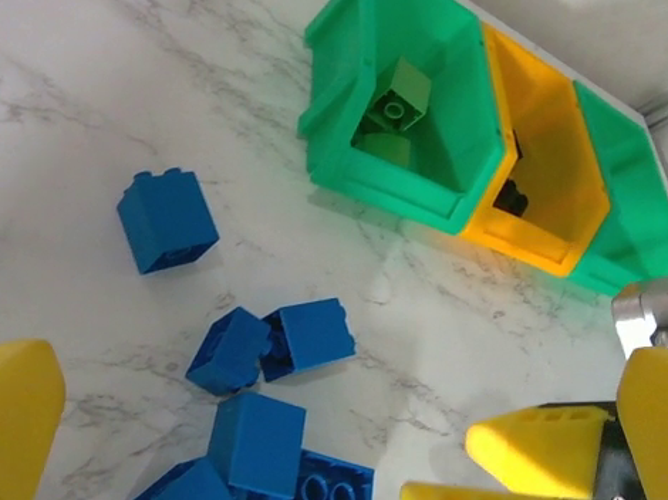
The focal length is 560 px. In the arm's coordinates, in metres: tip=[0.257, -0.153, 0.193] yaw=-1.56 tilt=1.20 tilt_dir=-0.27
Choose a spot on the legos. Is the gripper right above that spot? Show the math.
Legos: pixel (255, 436)
Going straight down, the gripper lands at: (68, 477)
Gap right in the image ≈ 0.064 m
Gap up in the image ≈ 0.019 m
Image right, in the arm's axes = (cos(yaw), sin(yaw)) = (cos(-1.56), sin(-1.56)) = (0.011, -1.000)
Image up, in the arm's axes = (-sin(yaw), cos(yaw)) = (1.000, 0.011)
Move = gap right × image right + gap up × image up = 0.064 × (0.011, -1.000) + 0.019 × (1.000, 0.011) = (0.020, -0.064) m
Goal = tip + move = (0.257, -0.153) + (0.020, -0.064) = (0.277, -0.217) m
Distance to move = √(0.020² + (-0.064)²) = 0.067 m
Lined up (within 0.02 m)? 0.067 ≥ 0.02, so no
